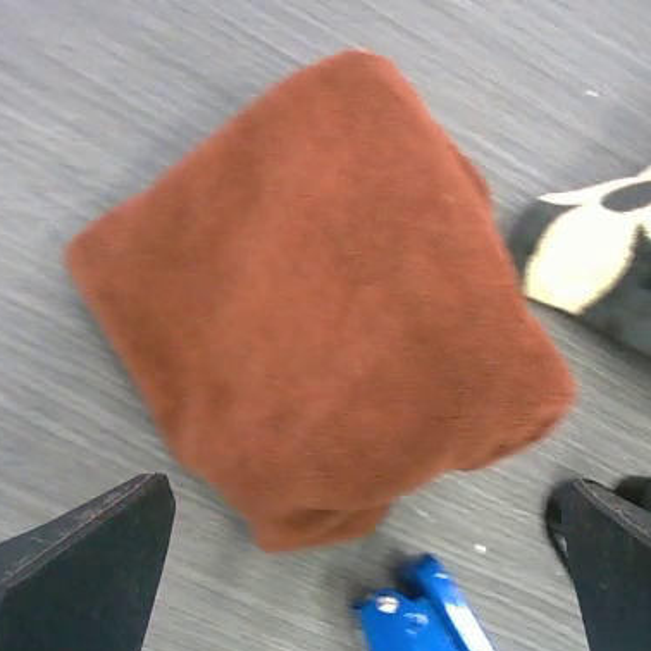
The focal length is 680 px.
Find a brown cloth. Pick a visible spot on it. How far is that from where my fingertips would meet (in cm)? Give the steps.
Where the fingertips would meet: at (365, 492), depth: about 14.9 cm
Brown cloth: at (303, 297), depth: about 22.1 cm
Ahead = object depth - fingertip depth = 22.1 - 14.9 = 7.2 cm
Right of the fingertips: about -2.1 cm
Down from the fingertips: about -5.6 cm
Total distance = sqrt(ahead^2 + right^2 + down^2) = sqrt(7.2^2 + (-2.1)^2 + (-5.6)^2) = 9.4 cm
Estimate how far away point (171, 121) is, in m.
0.282
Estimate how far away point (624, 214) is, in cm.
27.7
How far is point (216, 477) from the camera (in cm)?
21.8
